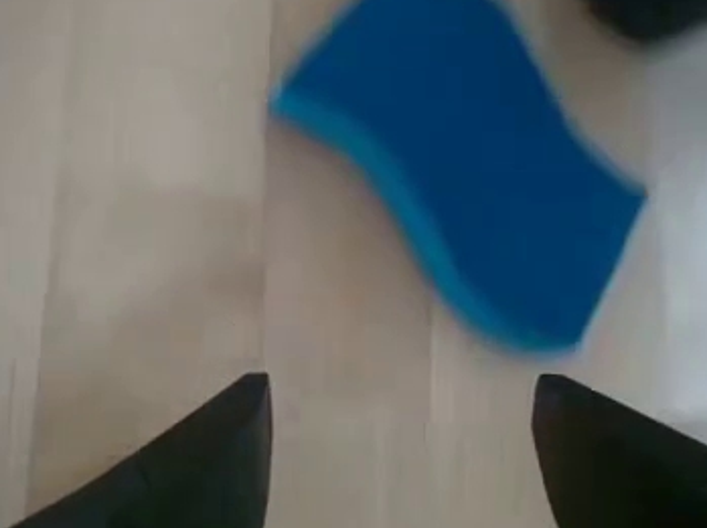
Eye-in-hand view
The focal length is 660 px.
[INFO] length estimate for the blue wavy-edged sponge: 0.111 m.
